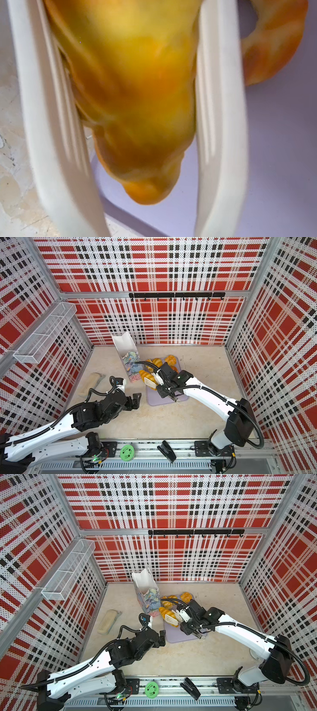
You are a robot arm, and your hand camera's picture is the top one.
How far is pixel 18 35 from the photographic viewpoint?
6.5cm

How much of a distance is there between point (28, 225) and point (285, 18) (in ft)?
0.88

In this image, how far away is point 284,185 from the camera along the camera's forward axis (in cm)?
23.1

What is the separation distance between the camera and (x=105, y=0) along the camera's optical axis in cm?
7.5

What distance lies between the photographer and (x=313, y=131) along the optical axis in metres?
0.23

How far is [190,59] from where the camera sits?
0.272ft

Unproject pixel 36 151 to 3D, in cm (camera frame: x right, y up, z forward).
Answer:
(-2.5, -0.7, 5.8)

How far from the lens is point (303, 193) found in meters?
0.23

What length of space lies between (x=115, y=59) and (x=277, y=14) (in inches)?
7.34

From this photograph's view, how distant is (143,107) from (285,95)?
190 millimetres

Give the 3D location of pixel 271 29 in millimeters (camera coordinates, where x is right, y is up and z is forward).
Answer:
(84, 60, 227)

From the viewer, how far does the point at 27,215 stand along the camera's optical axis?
25.7 cm

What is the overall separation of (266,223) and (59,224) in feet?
0.69

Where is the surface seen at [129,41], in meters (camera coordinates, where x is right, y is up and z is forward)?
(-0.007, 0.018, 0.079)

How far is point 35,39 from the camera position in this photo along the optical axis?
65 mm

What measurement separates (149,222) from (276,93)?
147 mm

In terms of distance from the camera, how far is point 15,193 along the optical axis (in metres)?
0.26
